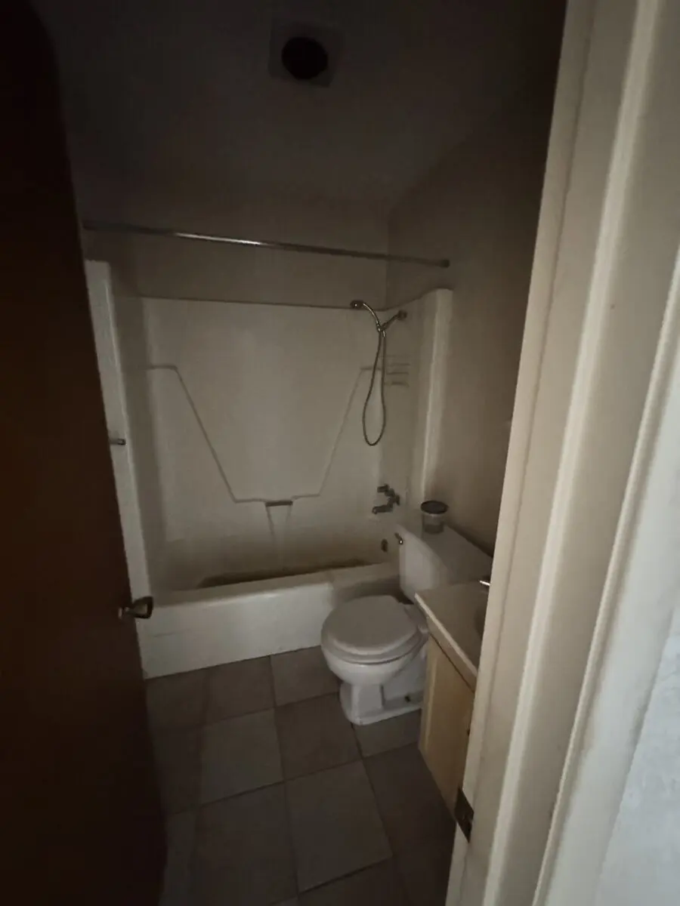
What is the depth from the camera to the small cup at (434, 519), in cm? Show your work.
Opposite edges: (434, 499), (434, 534)
Real span parallel to the image plane ≈ 16.9 cm
Apparent span = 534 - 499 = 35 px
Focal length ≈ 370 px
Depth = focal length · real span / apparent span = 370 · 16.9 / 35 = 178.7 cm
